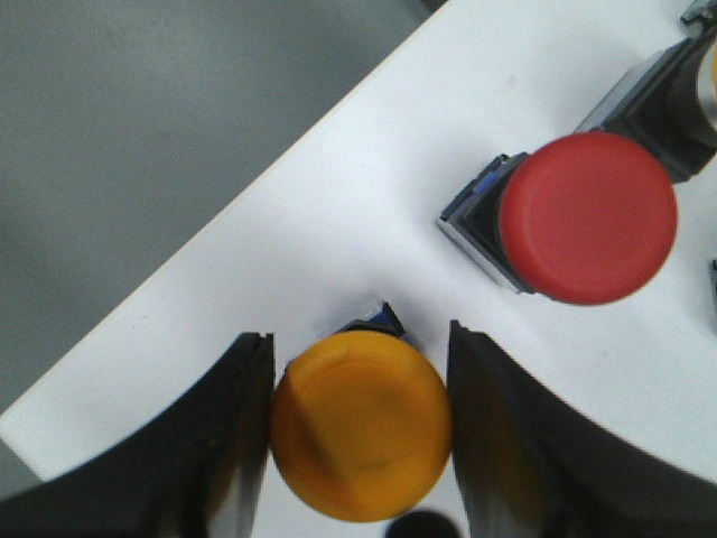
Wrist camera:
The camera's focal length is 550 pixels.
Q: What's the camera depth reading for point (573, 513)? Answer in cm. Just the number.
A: 6.4
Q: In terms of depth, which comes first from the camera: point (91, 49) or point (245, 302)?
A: point (245, 302)
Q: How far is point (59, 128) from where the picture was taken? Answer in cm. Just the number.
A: 95.4
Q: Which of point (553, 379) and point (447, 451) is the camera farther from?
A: point (553, 379)
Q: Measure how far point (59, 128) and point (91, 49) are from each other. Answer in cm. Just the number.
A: 14.5
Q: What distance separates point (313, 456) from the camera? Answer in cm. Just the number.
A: 11.2
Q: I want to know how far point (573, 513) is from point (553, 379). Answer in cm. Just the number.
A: 14.1
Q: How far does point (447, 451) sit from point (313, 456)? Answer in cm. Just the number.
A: 2.8
